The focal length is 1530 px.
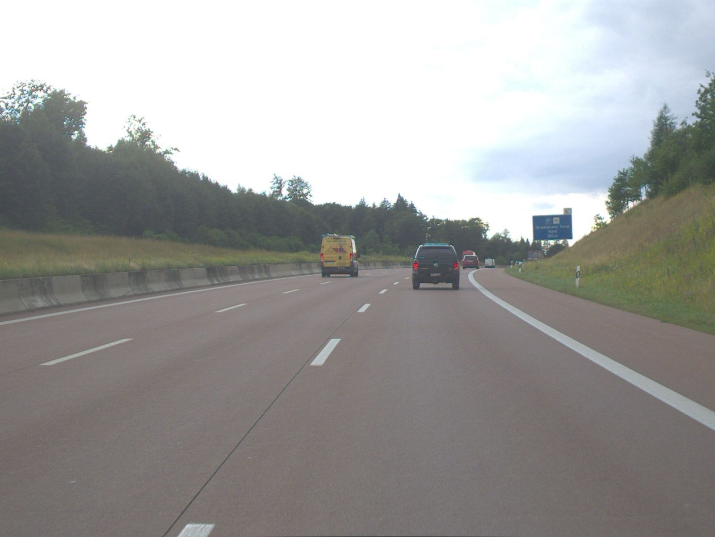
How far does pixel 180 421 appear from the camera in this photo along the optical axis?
1345cm

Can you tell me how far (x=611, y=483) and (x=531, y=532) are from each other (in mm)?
1816

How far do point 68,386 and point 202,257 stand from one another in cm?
5331

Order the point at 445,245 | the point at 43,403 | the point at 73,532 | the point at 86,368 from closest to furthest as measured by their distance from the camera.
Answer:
the point at 73,532 → the point at 43,403 → the point at 86,368 → the point at 445,245

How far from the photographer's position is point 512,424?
1335cm

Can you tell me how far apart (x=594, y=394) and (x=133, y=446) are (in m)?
6.07

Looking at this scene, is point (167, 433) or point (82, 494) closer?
point (82, 494)

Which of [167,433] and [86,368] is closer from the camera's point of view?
[167,433]

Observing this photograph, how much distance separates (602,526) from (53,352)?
1469 centimetres

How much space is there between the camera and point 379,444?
12.0 metres

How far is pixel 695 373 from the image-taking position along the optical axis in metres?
19.0

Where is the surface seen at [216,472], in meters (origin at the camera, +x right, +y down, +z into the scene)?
(-0.96, 1.38, 10.48)

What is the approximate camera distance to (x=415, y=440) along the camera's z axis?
12.2 meters

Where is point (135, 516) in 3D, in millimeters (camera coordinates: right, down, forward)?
(-1257, 1396, 8702)

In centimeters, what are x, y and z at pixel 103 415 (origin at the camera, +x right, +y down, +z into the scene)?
(-232, 133, 1405)

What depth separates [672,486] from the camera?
9.88 metres

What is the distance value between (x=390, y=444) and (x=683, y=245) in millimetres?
54721

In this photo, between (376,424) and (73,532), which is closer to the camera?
(73,532)

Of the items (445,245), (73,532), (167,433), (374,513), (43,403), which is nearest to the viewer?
(73,532)

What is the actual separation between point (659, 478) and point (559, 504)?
4.37ft

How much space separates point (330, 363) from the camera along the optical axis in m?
20.4

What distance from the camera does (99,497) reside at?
30.7ft

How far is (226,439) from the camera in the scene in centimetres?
1219
